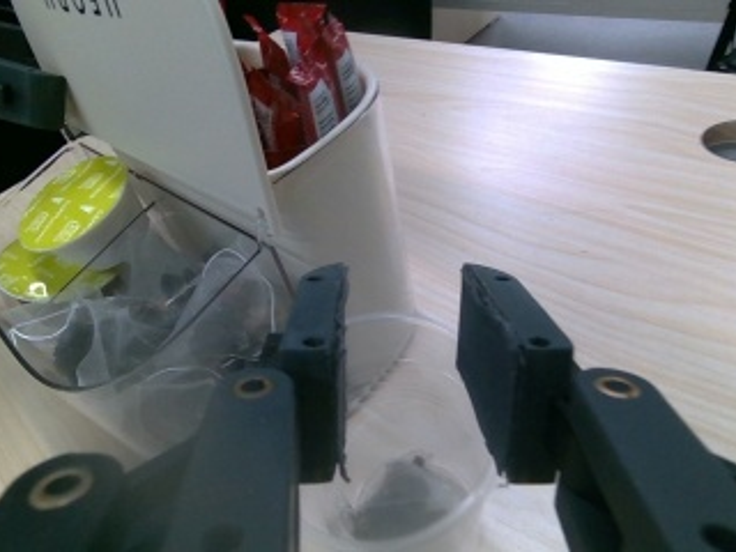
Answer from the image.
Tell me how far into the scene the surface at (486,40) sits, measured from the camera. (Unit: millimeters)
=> 1992 millimeters.
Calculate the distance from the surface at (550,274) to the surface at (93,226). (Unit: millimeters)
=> Looks like 226 millimeters.
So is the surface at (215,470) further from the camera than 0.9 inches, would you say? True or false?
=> True.
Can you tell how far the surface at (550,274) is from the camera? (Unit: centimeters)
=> Depth: 27.7 centimeters.
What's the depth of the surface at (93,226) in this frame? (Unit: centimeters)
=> Approximately 19.9 centimeters.
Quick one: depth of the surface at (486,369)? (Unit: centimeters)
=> Estimated at 9.2 centimeters.
